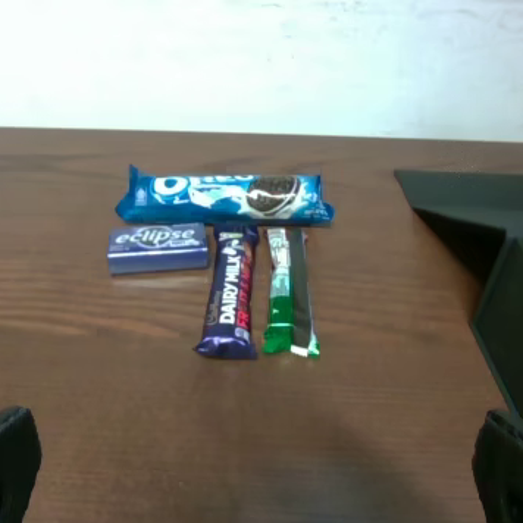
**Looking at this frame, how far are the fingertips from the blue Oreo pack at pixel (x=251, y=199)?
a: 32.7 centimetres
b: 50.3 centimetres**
a

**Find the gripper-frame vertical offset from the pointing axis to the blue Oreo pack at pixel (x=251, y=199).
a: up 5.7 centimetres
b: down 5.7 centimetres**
b

